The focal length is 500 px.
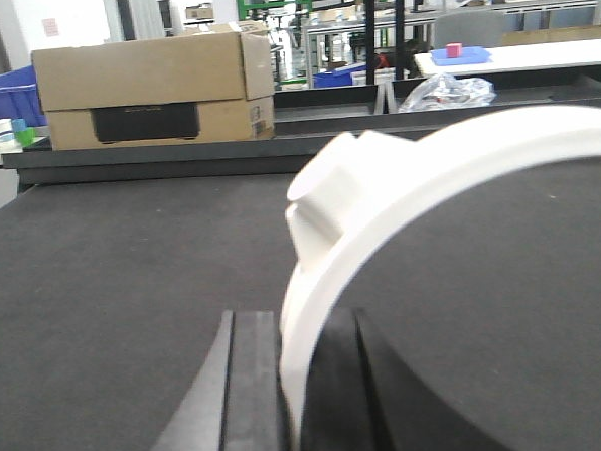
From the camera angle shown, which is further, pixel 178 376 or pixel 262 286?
pixel 262 286

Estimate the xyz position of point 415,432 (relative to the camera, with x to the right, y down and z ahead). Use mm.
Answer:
(17, 30, 74)

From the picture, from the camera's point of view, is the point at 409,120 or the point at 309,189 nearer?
the point at 309,189

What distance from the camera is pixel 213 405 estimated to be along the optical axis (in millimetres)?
84

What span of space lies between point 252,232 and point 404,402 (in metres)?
0.75

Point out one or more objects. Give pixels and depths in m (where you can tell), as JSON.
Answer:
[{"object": "clear plastic bag", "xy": [444, 93]}, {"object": "PVC pipe", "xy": [394, 177], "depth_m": 0.083}, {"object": "short white socket", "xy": [323, 202], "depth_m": 0.088}, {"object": "blue bin", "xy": [1, 101], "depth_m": 1.654}]

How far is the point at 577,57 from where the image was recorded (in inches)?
74.20

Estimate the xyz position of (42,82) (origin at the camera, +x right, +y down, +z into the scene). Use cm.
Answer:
(-54.9, -30.6, 105.1)

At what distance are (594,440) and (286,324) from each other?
1.457 feet

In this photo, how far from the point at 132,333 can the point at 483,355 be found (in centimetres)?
40.4

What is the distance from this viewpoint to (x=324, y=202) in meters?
0.09

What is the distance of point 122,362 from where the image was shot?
1.863 feet

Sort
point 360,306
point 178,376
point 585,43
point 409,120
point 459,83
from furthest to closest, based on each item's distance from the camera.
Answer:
point 585,43 → point 459,83 → point 409,120 → point 360,306 → point 178,376

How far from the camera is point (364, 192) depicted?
84 mm

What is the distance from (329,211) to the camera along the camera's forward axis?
8.7 centimetres

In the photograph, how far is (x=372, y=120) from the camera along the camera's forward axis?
118.8 cm

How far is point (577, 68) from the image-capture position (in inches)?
67.51

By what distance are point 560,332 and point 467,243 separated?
20.4cm
